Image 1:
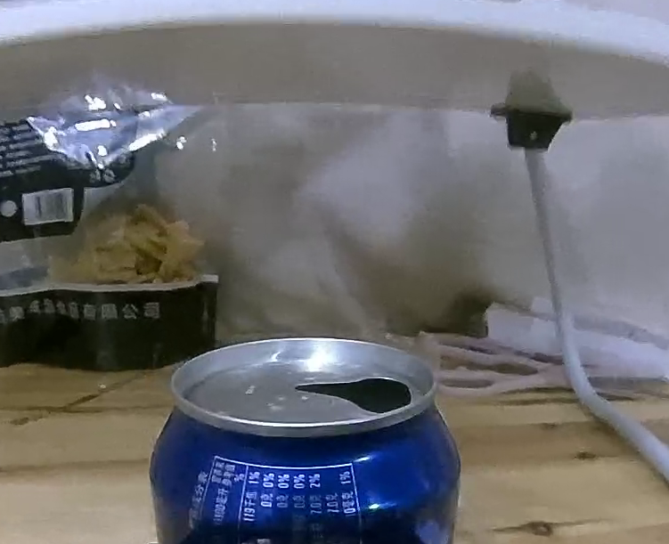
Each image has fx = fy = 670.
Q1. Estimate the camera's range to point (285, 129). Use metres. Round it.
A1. 0.55m.

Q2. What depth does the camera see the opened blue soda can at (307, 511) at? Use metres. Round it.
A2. 0.10m.

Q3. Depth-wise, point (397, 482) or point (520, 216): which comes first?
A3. Point (397, 482).

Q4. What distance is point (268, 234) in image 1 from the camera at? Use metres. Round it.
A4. 0.57m.

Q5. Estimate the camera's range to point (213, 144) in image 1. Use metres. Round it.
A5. 0.53m.

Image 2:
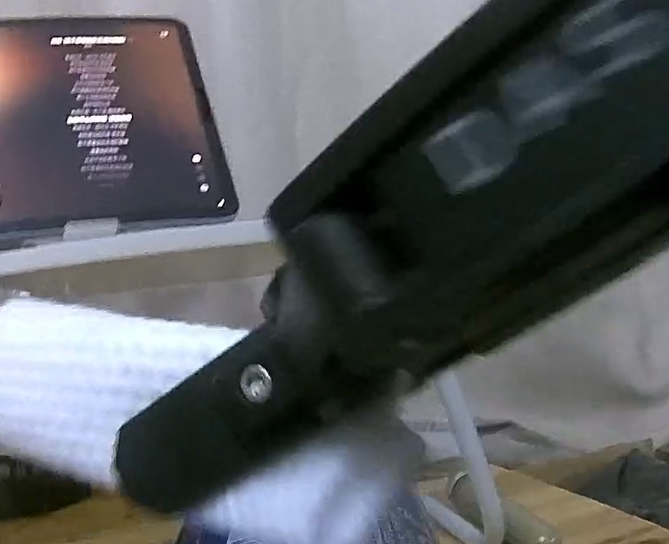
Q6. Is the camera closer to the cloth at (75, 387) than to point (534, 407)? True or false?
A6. True.

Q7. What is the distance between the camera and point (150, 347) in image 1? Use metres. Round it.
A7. 0.50m.

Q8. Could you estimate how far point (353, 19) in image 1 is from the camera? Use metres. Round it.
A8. 0.17m.

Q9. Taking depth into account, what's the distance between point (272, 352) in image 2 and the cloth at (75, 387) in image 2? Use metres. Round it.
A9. 0.04m.

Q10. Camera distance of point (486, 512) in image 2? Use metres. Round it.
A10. 0.35m.

